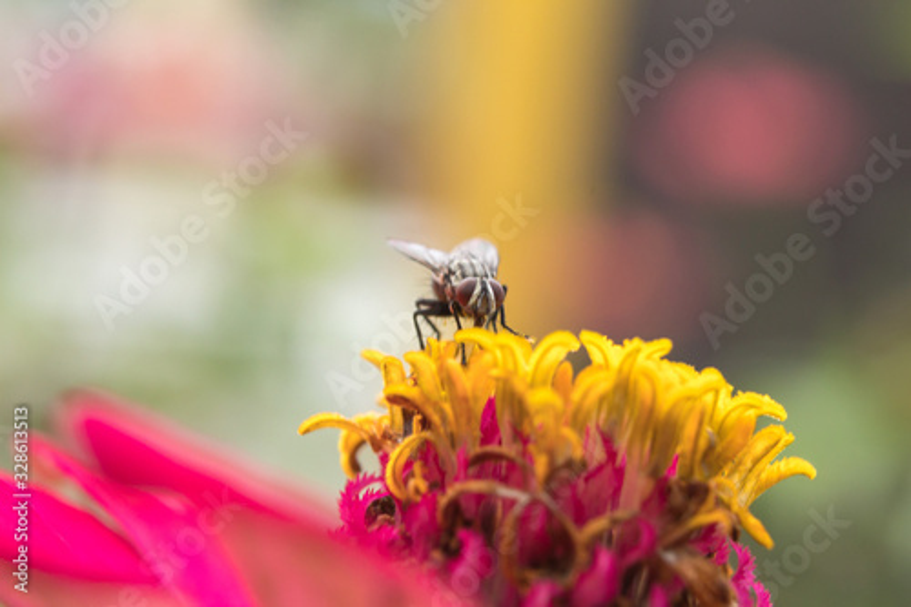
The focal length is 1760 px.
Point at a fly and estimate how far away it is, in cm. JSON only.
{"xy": [460, 285], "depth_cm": 9.6}
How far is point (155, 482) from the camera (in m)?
0.084
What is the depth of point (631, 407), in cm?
8.6
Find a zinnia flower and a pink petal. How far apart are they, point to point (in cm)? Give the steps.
Zinnia flower: at (562, 471), depth ~ 8.3 cm
Pink petal: at (177, 458), depth ~ 8.4 cm
Gap across the image ~ 1.8 cm
Depth gap = 8.4 - 8.3 = 0.1 cm
Straight-line distance = sqrt(gap across the image**2 + depth gap**2) = sqrt(1.8**2 + 0.1**2) = 1.8 cm
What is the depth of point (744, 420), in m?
0.088
